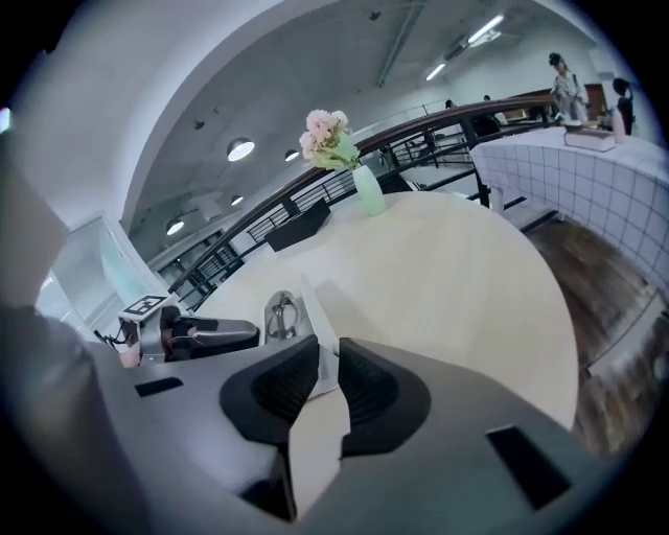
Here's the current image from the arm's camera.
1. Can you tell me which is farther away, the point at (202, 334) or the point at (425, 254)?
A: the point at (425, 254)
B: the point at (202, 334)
A
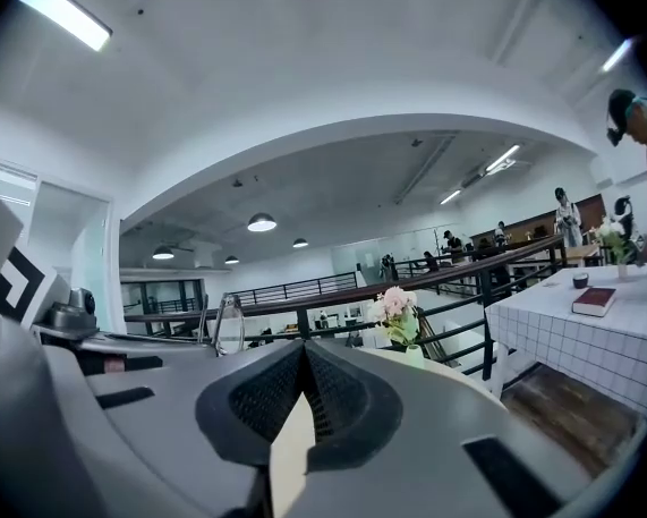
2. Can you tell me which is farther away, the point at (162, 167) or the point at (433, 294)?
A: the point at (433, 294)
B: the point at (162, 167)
A
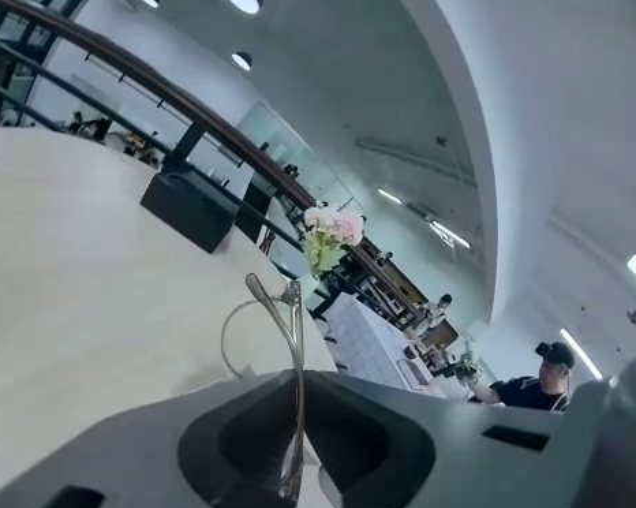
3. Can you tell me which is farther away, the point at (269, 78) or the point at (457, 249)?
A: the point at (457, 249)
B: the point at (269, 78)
A
